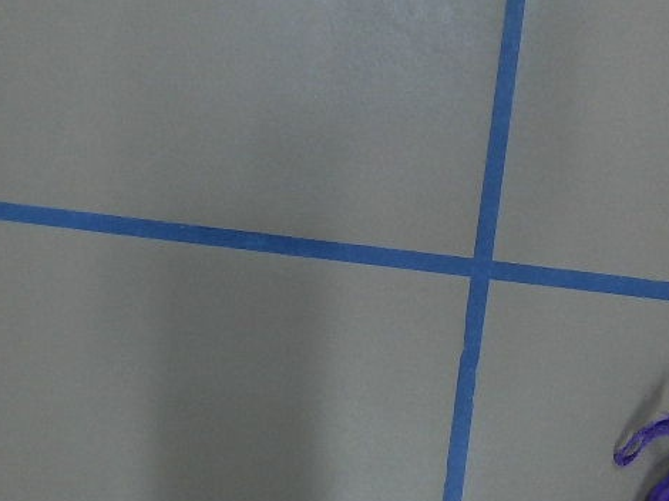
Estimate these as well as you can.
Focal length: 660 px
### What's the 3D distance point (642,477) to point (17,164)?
About 375 mm

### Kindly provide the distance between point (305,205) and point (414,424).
About 130 mm

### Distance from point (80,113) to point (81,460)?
About 187 mm

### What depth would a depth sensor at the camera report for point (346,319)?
About 349 mm

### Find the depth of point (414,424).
About 345 mm

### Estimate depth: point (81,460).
About 354 mm

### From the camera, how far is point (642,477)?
About 341 mm

